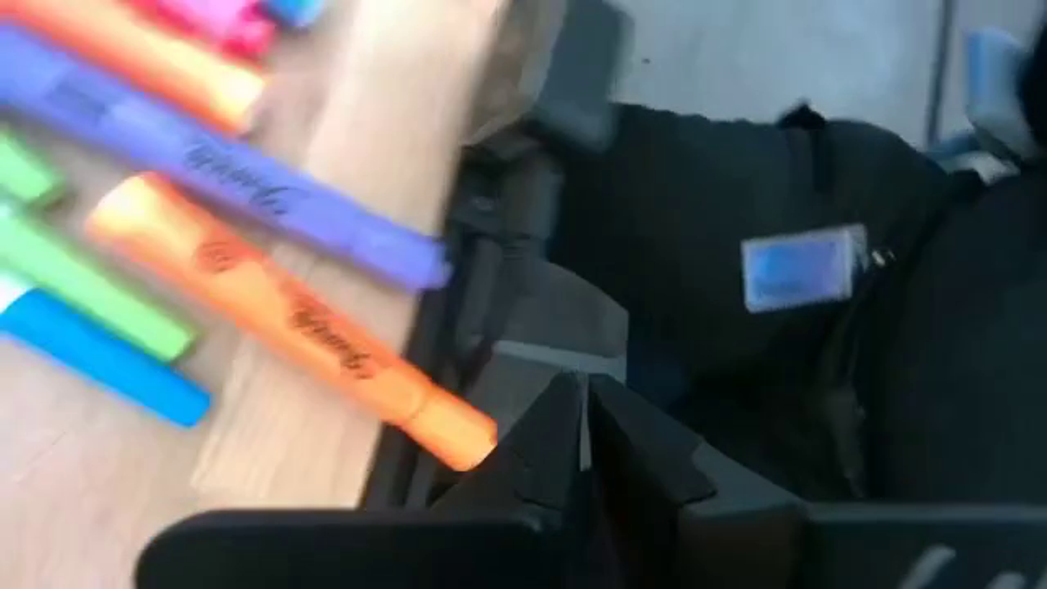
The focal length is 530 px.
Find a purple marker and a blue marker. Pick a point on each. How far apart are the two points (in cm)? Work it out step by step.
Purple marker: pixel (56, 89), depth ~ 12.8 cm
Blue marker: pixel (41, 321), depth ~ 12.5 cm
Difference in the image plane ~ 5.7 cm
Depth difference = 12.8 - 12.5 = 0.3 cm
Straight-line distance = sqrt(difference in the image plane**2 + depth difference**2) = sqrt(5.7**2 + 0.3**2) = 5.7 cm
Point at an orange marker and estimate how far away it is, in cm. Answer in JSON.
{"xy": [161, 229], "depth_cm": 13.7}
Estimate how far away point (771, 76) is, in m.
1.24
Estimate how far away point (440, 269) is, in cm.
16.8
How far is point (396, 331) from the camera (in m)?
0.18
